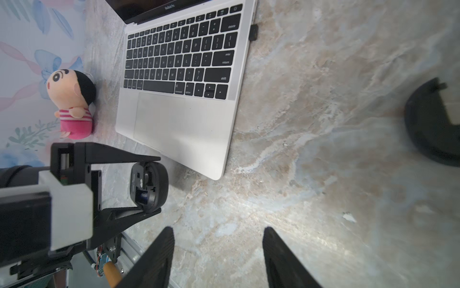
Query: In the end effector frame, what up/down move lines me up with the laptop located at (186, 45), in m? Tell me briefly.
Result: The laptop located at (186, 45) is 0.103 meters up.
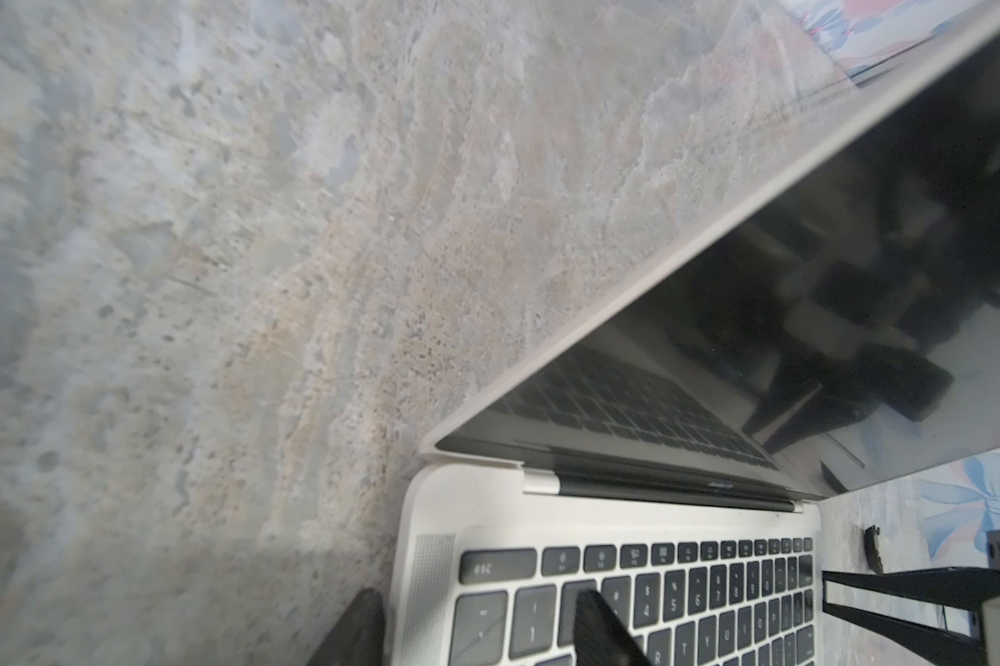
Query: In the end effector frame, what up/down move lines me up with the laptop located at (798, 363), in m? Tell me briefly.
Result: The laptop located at (798, 363) is 0.047 meters up.
